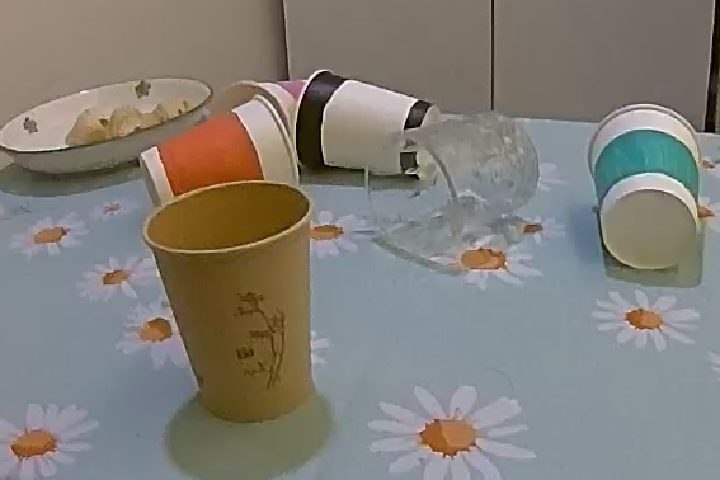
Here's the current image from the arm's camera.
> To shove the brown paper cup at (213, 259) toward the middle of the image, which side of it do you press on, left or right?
left
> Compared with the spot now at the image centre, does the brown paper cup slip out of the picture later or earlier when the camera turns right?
earlier
